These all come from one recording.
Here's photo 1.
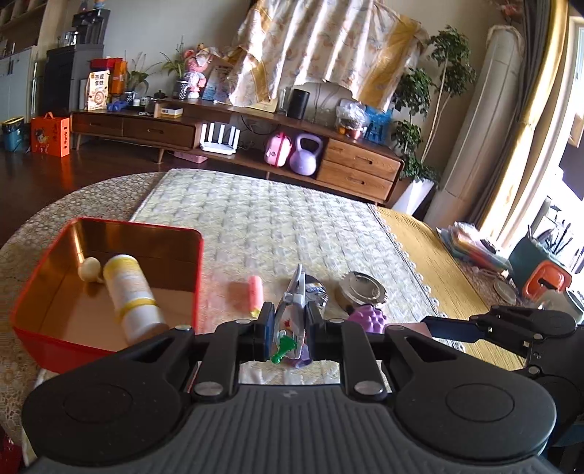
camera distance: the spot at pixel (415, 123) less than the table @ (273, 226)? no
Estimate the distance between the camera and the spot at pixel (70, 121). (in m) About 1.45 m from the camera.
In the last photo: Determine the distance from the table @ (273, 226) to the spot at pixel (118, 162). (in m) Estimated: 1.71 m.
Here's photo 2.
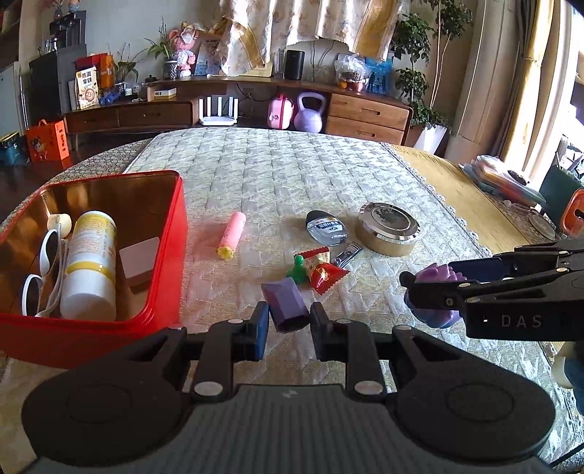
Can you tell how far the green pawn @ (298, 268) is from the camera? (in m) Its depth is about 0.24 m.
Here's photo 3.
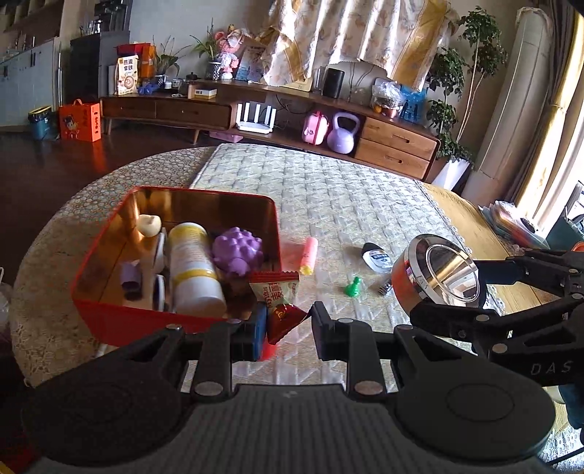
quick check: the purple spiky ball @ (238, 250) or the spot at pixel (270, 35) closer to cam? The purple spiky ball @ (238, 250) sits closer.
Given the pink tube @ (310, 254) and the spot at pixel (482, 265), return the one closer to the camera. The spot at pixel (482, 265).
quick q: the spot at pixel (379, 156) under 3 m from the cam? yes
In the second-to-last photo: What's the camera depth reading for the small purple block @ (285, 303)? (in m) It's roughly 0.15 m from the lens.
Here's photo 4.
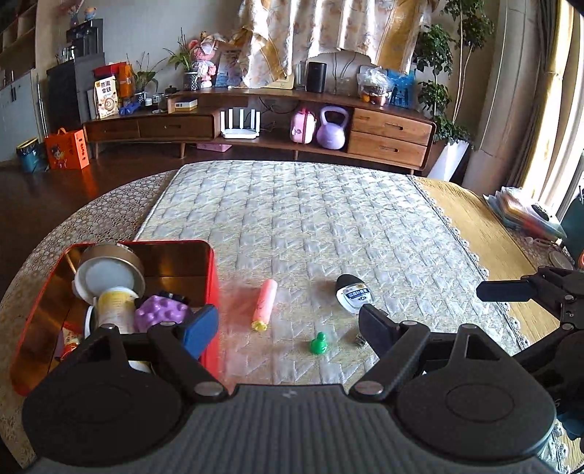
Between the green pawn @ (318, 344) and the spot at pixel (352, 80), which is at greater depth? The spot at pixel (352, 80) is more distant.
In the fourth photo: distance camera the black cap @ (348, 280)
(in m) Somewhere near 0.30 m.
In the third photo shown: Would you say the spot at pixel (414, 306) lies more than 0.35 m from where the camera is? no
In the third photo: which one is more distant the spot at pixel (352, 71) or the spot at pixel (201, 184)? I'd go with the spot at pixel (352, 71).
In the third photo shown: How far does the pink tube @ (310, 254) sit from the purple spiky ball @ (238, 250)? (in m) approx 0.11 m
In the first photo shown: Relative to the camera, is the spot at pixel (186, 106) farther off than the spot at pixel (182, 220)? yes
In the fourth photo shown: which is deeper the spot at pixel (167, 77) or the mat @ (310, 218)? The more distant is the spot at pixel (167, 77).
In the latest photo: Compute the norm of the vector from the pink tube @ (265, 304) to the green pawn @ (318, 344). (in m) Straight line: 0.07 m.
